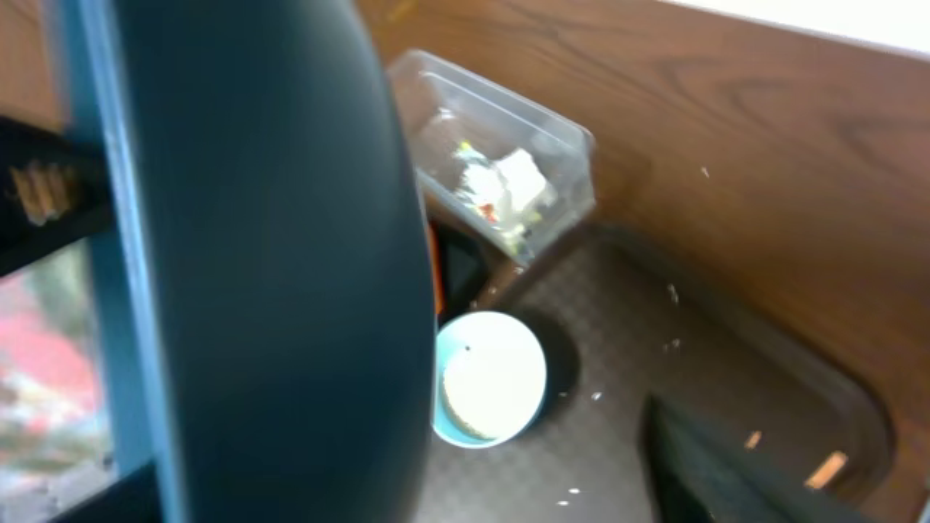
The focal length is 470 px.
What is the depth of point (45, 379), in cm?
85.2
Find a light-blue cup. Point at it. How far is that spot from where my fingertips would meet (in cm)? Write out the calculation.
Where the fingertips would meet: at (459, 432), depth ≈ 9.5 cm
Light-blue cup: at (483, 329), depth ≈ 45.1 cm
Forward = object depth − fingertip depth = 45.1 − 9.5 = 35.6 cm
Right of the fingertips ≈ 2.2 cm
Down from the fingertips ≈ 3.2 cm
Total distance = √(forward² + right² + down²) = √(35.6² + 2.2² + 3.2²) = 35.8 cm
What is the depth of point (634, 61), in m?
0.585
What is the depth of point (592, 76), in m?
0.601
